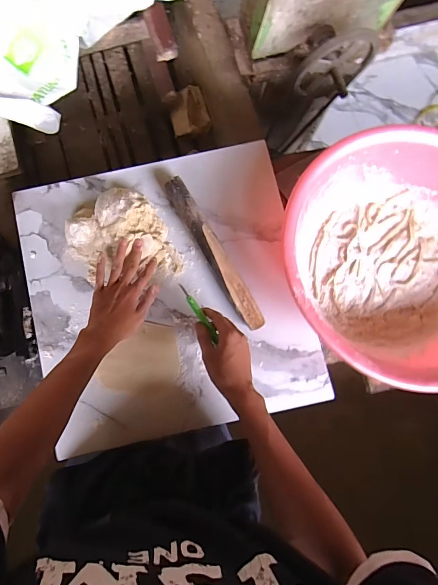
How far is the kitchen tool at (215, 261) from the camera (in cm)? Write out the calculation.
Edge pixels: (168, 178), (259, 328)
Actual size across the view ≈ 31.2 cm
Size in the image = √((259 − 168)² + (328 − 178)²) = 175 px
Focal length ≈ 350 px
Depth = focal length × actual size / size in the image = 350 × 31.2 / 175 = 62.4 cm
